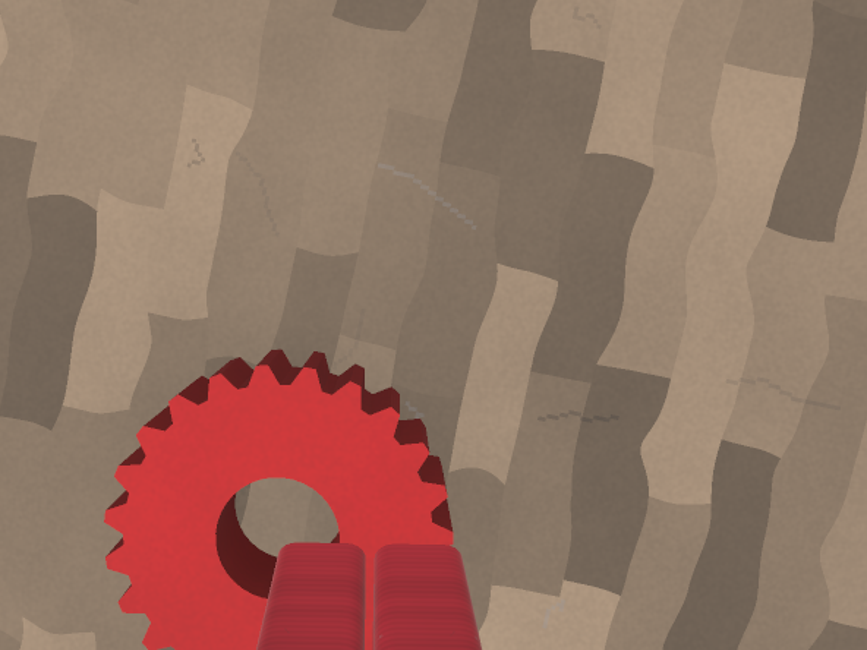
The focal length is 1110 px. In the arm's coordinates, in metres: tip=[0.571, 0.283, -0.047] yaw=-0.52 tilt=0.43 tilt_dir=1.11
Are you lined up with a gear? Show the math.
Gear: pixel (240, 445)
Going straight down, the gripper lands at: (374, 523)
Gap right in the image ~ -0.017 m
Gap up in the image ~ 0.009 m
Image right, in the arm's axes = (cos(yaw), sin(yaw)) = (cos(-0.52), sin(-0.52)) = (0.868, -0.497)
Image up, in the arm's axes = (-sin(yaw), cos(yaw)) = (0.497, 0.868)
Move = gap right * image right + gap up * image up = -0.017 * (0.868, -0.497) + 0.009 * (0.497, 0.868) = (-0.010, 0.016) m
New position = tip + move = (0.571, 0.283) + (-0.010, 0.016) = (0.561, 0.299) m
Length of the move = sqrt((-0.010)**2 + 0.016**2) = 0.019 m
Lined up (within 0.02 m)? 0.019 < 0.02, so yes
